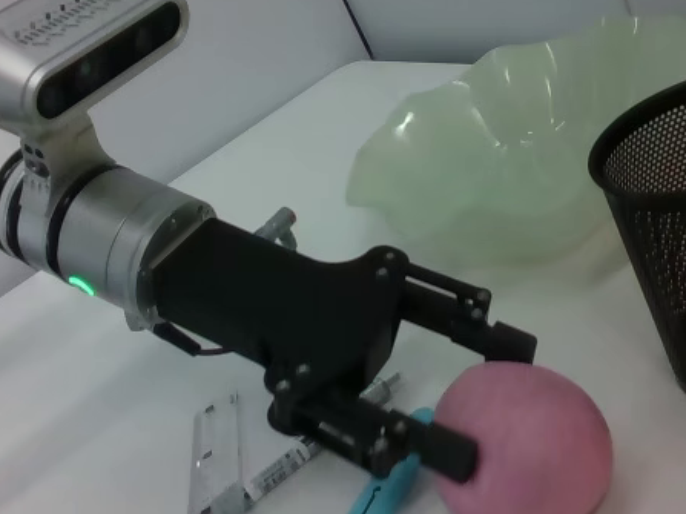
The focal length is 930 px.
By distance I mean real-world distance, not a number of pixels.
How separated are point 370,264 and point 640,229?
99mm

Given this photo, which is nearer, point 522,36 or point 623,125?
point 623,125

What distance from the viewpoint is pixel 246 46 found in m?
0.923

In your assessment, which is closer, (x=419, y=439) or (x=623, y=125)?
(x=419, y=439)

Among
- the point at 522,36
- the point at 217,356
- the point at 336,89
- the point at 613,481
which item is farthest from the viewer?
the point at 336,89

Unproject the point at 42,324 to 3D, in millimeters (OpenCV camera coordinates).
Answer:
(-239, 54, 745)

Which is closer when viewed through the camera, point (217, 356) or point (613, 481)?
point (613, 481)

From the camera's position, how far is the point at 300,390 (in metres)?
0.320

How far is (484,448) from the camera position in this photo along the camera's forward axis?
326 mm

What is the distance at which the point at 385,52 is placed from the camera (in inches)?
38.07

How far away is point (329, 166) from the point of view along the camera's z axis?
0.751 m

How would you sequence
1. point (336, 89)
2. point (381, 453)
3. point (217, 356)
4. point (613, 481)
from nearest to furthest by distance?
point (381, 453)
point (613, 481)
point (217, 356)
point (336, 89)

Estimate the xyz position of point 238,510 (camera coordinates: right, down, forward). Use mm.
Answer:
(-47, 115, 425)

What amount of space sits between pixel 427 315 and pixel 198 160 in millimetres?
597

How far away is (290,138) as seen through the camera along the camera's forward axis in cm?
85.4

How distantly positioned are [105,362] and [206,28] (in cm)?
39.6

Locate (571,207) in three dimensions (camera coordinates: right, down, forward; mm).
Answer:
(118, -25, 481)

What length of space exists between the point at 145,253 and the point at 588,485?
0.184m

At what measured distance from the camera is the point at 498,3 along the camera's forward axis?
2.465 ft

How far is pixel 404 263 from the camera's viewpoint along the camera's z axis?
0.359 metres

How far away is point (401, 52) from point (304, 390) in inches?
26.58

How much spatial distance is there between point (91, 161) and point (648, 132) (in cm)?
22.2

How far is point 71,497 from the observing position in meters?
0.512
